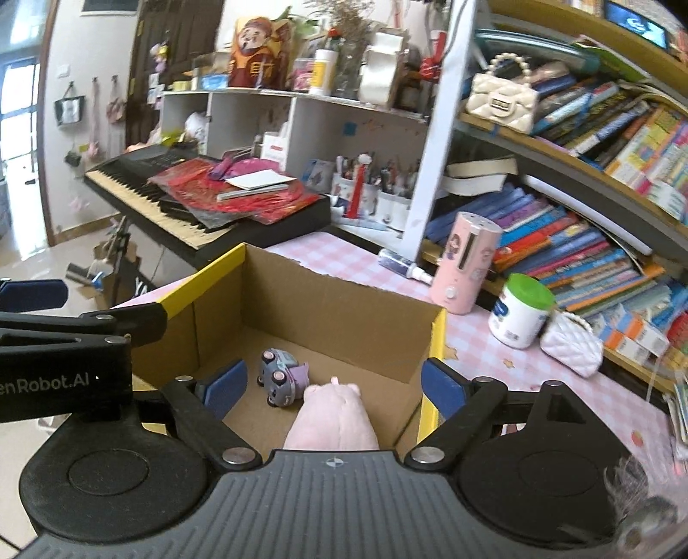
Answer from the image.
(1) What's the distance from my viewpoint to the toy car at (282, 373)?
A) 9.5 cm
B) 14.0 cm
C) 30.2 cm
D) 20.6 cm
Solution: C) 30.2 cm
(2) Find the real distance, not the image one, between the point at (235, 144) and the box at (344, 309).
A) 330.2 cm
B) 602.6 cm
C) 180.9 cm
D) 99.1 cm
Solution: D) 99.1 cm
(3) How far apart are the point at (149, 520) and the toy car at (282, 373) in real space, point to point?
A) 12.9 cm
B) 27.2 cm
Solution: B) 27.2 cm
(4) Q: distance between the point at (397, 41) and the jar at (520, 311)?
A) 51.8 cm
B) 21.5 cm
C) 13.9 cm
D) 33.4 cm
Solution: A) 51.8 cm
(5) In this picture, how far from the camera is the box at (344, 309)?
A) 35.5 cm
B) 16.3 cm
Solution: A) 35.5 cm
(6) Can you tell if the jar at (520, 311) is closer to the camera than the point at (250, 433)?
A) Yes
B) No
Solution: B) No
